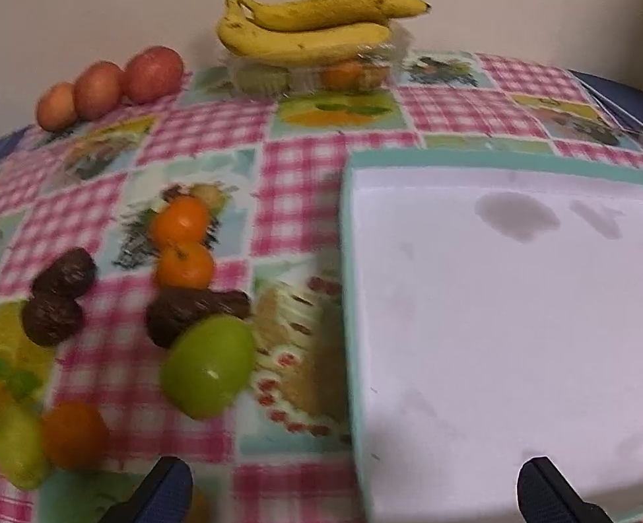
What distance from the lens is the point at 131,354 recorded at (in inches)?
8.38

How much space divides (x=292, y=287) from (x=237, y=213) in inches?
3.26

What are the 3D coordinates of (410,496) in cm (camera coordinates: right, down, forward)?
(3.8, 9.8, 14.7)

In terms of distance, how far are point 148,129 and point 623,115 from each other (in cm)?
54.9

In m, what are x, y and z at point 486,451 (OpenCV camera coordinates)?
(0.075, 0.083, 0.156)

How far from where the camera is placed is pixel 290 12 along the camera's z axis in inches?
14.47

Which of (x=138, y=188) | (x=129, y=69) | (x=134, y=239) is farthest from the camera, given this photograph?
(x=129, y=69)

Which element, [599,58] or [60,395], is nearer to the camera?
[60,395]

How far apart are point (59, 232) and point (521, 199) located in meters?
0.374

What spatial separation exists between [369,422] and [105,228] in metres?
0.253

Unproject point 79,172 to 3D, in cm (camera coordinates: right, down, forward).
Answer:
(-24.6, -10.3, 35.8)

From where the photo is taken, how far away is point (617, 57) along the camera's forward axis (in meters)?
0.443

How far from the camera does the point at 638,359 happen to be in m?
0.174

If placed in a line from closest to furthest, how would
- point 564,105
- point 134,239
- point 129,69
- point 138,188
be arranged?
point 134,239 < point 138,188 < point 564,105 < point 129,69

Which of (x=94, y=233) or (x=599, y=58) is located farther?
(x=599, y=58)

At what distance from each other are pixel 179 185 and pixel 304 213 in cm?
11.3

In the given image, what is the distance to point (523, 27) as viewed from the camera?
44.7 centimetres

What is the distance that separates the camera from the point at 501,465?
15.0cm

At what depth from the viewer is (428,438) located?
0.164 meters

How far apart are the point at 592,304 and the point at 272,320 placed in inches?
7.42

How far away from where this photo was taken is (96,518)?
14.9 centimetres

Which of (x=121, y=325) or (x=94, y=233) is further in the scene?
(x=94, y=233)

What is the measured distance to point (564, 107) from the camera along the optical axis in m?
0.385
